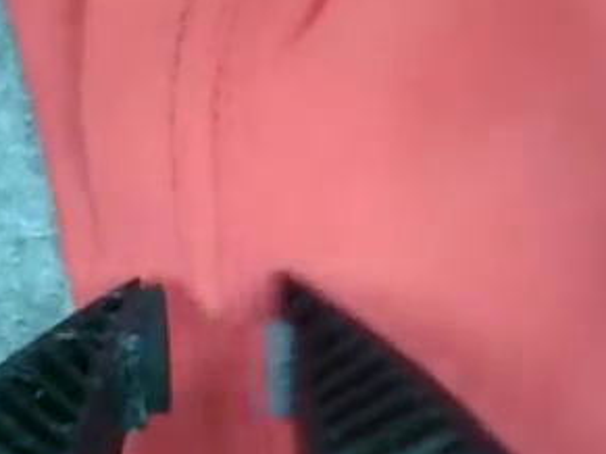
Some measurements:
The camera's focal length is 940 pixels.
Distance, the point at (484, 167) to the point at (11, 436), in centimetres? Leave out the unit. 6.4
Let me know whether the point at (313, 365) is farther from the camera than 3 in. yep
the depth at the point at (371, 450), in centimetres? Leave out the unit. 9.8
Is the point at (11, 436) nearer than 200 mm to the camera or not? yep
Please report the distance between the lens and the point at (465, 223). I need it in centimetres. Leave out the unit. 12.3
